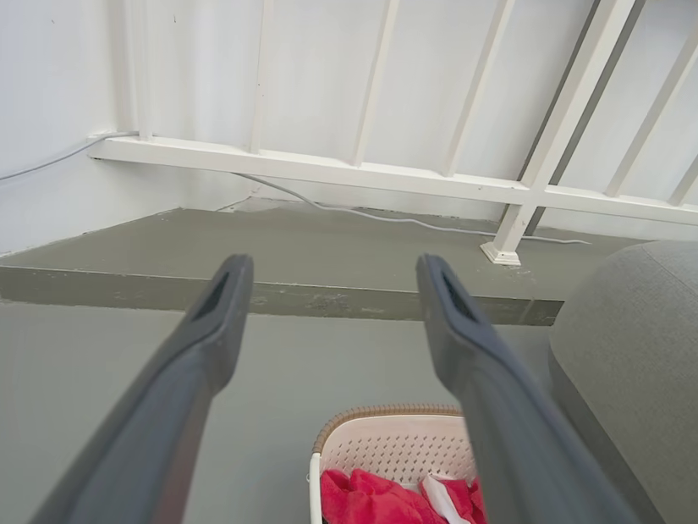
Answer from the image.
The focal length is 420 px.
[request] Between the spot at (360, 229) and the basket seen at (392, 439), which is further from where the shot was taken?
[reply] the spot at (360, 229)
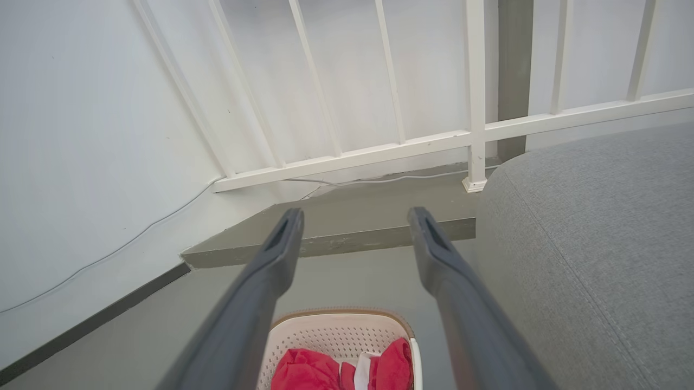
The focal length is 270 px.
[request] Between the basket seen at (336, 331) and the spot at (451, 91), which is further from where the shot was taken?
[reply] the spot at (451, 91)
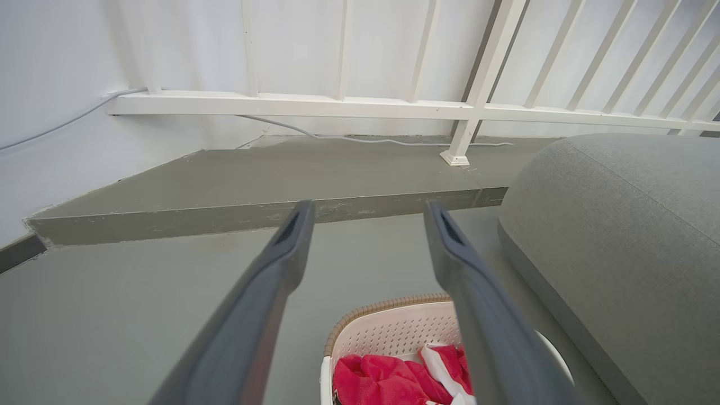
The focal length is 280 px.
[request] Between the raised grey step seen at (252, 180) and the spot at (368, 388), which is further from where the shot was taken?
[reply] the raised grey step seen at (252, 180)
